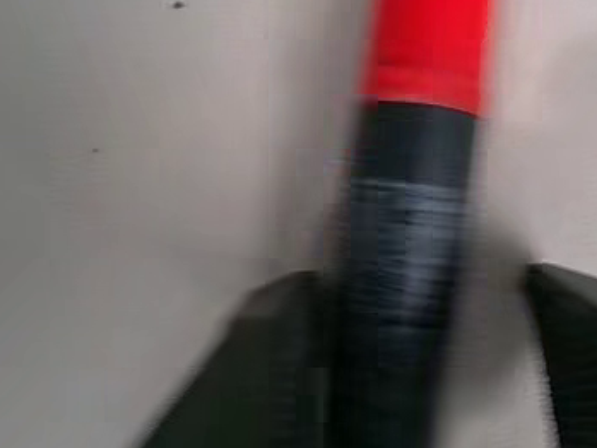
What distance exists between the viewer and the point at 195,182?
107mm

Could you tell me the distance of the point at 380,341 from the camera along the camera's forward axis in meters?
0.09

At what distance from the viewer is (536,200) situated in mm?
98

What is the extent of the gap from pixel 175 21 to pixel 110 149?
22 mm

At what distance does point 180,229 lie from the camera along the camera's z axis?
0.353 ft

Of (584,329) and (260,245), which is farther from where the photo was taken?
(260,245)

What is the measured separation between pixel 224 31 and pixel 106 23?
1.9cm

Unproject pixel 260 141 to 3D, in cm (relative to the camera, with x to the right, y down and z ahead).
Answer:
(-0.6, -1.3, 10.6)

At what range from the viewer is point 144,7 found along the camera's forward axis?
0.353 feet

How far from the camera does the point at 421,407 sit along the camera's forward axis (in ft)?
0.28

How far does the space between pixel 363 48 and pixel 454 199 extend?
1.23 inches

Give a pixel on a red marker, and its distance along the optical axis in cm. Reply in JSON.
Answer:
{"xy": [413, 144], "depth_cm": 8.6}

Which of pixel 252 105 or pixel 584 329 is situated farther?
pixel 252 105

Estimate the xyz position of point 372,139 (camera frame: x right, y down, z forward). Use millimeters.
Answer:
(10, -11, 88)

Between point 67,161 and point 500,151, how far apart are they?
0.220ft

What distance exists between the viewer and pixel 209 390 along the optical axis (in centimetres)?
6.9

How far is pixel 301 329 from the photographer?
77mm
